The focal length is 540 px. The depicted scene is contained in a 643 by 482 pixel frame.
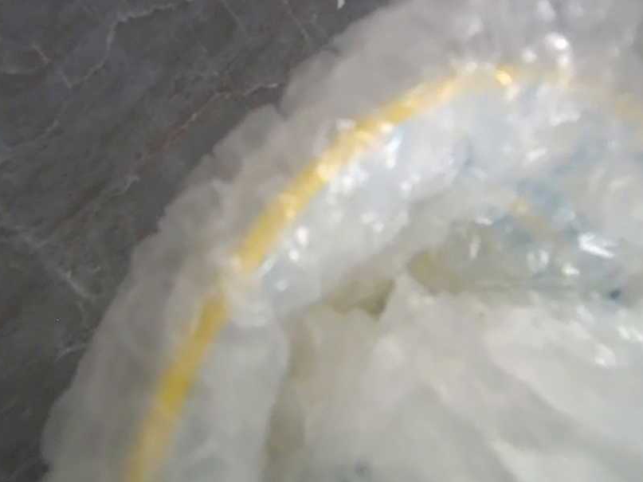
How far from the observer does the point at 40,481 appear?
0.095 meters

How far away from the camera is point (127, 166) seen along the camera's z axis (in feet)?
0.329

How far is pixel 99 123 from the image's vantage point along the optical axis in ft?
0.317

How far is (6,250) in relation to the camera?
0.089 m

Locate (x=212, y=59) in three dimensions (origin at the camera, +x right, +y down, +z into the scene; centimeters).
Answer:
(-2.4, -3.6, 10.9)

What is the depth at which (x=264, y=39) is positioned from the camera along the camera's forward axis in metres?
0.116

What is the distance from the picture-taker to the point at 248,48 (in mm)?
114

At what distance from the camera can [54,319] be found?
9.5 cm

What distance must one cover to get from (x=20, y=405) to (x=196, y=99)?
0.064 meters

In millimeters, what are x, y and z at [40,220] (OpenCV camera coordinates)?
(-52, -3, 92)

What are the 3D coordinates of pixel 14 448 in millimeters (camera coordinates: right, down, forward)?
(-55, 35, 92)

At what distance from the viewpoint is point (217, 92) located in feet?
0.361

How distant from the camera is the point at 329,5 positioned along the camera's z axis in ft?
0.409
